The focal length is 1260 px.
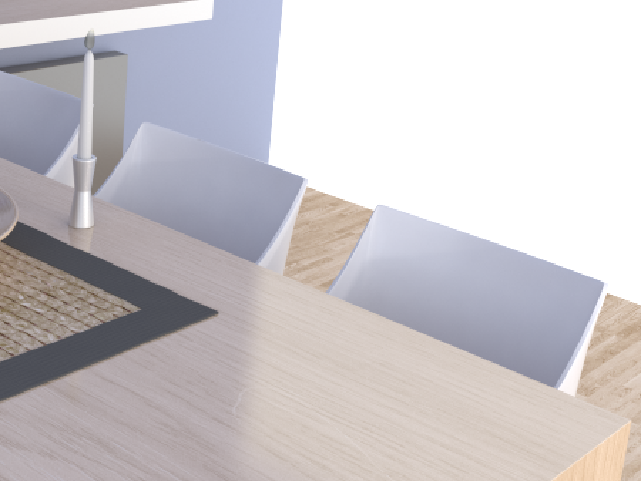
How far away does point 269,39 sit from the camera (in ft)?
15.1

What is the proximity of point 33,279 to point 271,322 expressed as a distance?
1.24 ft

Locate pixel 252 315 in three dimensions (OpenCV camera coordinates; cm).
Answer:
(-10, 11, 191)

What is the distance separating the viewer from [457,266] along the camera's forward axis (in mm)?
2188

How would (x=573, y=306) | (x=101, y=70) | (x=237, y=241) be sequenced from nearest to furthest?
(x=573, y=306) < (x=237, y=241) < (x=101, y=70)

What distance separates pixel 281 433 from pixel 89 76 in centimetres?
78

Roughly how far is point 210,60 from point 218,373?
278cm

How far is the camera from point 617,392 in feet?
11.2

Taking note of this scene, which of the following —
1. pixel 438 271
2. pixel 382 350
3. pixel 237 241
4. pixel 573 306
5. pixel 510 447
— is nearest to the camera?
pixel 510 447

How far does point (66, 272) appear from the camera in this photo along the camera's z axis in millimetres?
1982

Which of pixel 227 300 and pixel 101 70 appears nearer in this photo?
pixel 227 300

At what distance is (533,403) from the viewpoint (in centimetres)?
175

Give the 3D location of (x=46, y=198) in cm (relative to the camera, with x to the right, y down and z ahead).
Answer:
(-50, -8, 229)

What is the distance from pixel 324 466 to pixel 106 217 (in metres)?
0.85

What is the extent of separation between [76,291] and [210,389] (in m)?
0.35

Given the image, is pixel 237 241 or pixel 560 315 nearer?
pixel 560 315

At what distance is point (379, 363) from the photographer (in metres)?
1.81

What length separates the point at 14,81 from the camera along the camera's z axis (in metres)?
2.84

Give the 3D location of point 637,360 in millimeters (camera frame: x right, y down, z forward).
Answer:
(878, 330, 3610)

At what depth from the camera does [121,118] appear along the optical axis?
13.1ft

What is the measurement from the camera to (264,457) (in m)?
1.54

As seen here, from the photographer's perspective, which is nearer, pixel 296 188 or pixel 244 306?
pixel 244 306

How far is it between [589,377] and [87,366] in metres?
2.06
